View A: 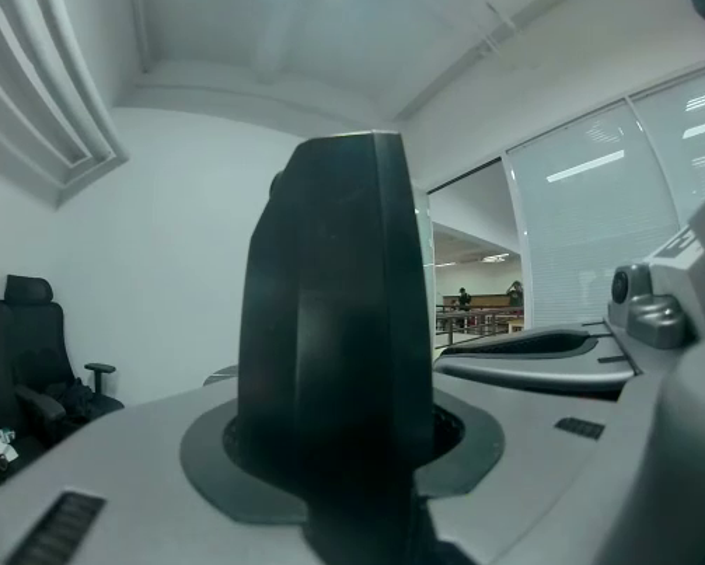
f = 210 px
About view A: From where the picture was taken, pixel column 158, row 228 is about 102 cm away.
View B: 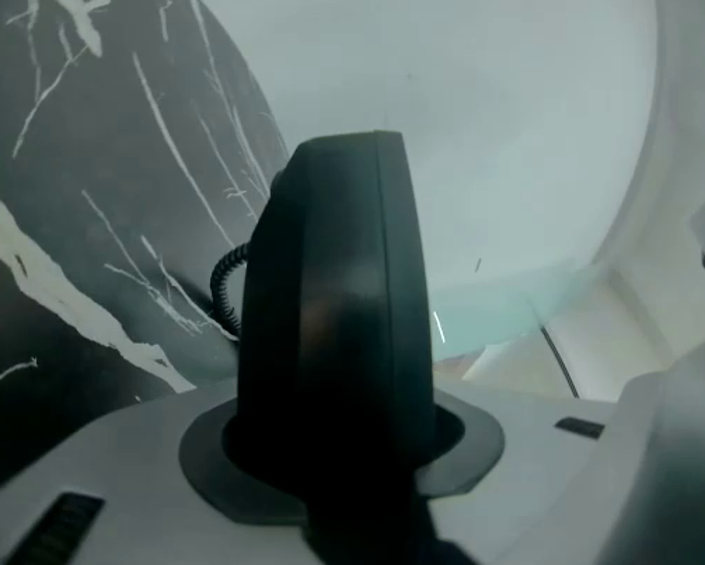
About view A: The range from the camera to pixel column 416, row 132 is 230 cm.
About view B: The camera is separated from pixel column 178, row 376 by 12 cm.
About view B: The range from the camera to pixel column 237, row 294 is 22 cm.
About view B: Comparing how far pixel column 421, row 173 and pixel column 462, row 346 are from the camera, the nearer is pixel column 421, row 173.
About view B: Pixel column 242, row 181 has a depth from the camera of 25 cm.
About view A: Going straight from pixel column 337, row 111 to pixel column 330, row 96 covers 21 cm.
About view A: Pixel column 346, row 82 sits 176 cm from the camera.
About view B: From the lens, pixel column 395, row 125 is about 49 cm away.
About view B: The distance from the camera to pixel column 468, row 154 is 56 cm.
